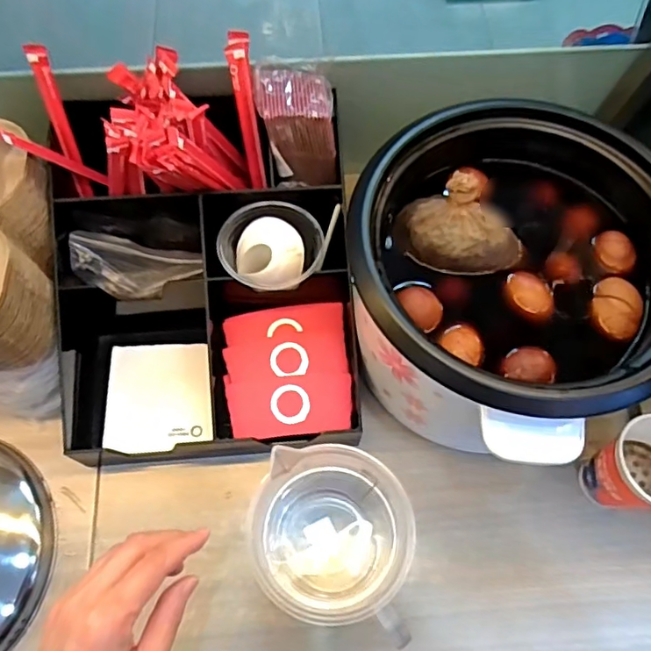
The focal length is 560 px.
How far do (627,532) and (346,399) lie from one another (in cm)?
30.4

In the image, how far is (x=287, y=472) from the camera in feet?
1.411

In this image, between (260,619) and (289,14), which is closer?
(260,619)

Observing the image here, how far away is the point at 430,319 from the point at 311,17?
6.971ft

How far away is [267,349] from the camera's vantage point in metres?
0.580

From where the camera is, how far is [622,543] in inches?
21.64

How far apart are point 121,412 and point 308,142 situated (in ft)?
1.096

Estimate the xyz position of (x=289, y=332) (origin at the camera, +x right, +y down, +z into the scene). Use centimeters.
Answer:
(-3.8, 0.8, 58.5)

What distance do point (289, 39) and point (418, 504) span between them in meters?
2.101

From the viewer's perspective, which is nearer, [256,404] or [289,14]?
[256,404]

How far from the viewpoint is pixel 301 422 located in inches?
21.80

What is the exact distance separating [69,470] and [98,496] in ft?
0.137

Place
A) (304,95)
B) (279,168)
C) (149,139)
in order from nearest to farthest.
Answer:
(149,139)
(304,95)
(279,168)

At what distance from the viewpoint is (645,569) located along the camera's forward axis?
545 mm

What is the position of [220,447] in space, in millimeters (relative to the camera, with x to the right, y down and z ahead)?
(-100, 117, 537)

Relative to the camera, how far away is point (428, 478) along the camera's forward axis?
563 mm

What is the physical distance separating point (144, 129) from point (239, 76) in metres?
0.113

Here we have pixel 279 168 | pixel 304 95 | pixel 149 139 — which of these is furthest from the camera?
pixel 279 168

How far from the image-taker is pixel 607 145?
472 millimetres

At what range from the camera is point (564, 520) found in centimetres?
55.6

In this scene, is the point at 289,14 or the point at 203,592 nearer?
the point at 203,592

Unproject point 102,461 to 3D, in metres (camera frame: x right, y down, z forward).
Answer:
(-0.225, 0.137, 0.569)

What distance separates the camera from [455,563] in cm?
54.0
